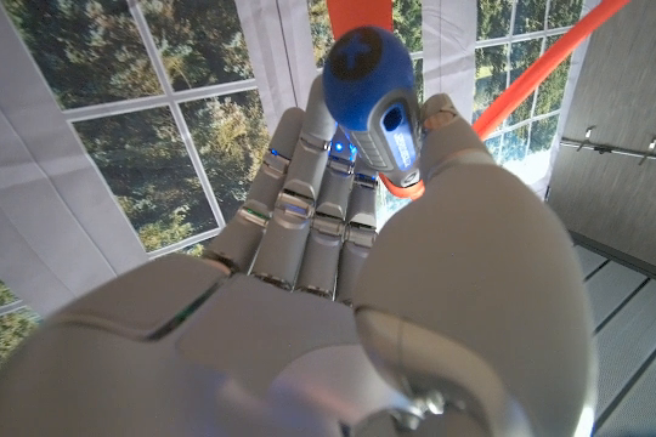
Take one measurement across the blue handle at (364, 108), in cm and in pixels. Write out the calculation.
Real size ≈ 2.9 cm
Endpoints: (331, 113), (417, 102)
Size in the image = √((417 - 331)² + (113 - 102)²) = 87 px
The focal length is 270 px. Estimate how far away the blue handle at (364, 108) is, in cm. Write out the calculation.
Distance = focal length × real size / size in the image = 270 × 2.9 / 87 = 9.0 cm
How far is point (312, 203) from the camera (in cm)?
11.7
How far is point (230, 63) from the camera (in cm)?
38.5
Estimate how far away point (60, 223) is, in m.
0.36
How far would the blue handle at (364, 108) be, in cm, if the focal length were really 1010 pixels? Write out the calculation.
Distance = focal length × real size / size in the image = 1010 × 2.9 / 87 = 33.7 cm
